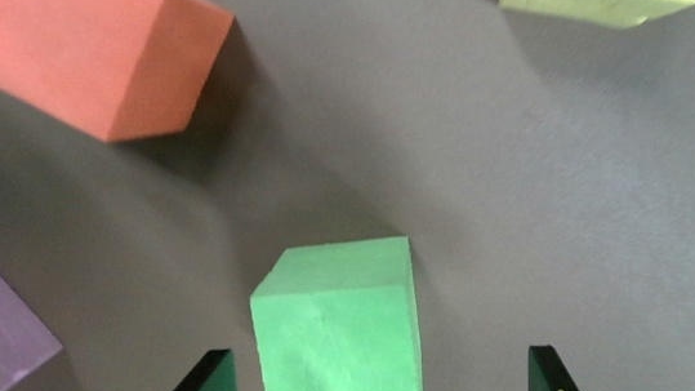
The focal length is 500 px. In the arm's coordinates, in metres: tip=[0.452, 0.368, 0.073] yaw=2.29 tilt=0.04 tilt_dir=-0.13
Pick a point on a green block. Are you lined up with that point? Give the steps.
Green block: at (338, 358)
Spot straight below the gripper: (387, 327)
Offset right in the image ~ -0.019 m
Offset up in the image ~ -0.013 m
Image right, in the arm's axes = (cos(yaw), sin(yaw)) = (cos(2.29), sin(2.29)) = (-0.659, 0.752)
Image up, in the arm's axes = (-sin(yaw), cos(yaw)) = (-0.752, -0.659)
Move = offset right * image right + offset up * image up = -0.019 * (-0.659, 0.752) + (-0.013) * (-0.752, -0.659) = (0.022, -0.006) m
Target = tip + move = (0.452, 0.368) + (0.022, -0.006) = (0.474, 0.362) m
Length of the move = sqrt(0.022**2 + (-0.006)**2) = 0.023 m
Lined up (within 0.02 m)? 0.023 >= 0.02, so no
